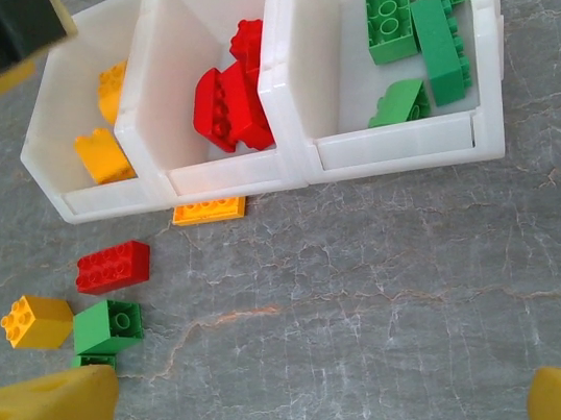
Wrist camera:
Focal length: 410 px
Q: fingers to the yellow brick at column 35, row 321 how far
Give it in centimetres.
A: around 33.9 cm
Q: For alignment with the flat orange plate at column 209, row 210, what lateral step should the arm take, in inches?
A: left: 3.5 in
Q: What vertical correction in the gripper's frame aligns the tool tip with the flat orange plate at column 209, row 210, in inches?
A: down: 1.9 in
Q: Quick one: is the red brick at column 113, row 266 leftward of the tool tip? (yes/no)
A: yes
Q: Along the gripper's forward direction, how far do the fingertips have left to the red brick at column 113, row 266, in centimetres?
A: around 22.3 cm
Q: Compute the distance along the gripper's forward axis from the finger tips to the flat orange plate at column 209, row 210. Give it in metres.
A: around 0.222 m
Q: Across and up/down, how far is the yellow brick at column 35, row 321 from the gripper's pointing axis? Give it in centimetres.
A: left: 23.7 cm, down: 13.9 cm
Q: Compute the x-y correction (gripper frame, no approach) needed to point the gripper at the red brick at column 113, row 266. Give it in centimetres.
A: left: 17.6 cm, down: 10.0 cm
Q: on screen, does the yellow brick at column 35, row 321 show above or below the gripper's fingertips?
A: above
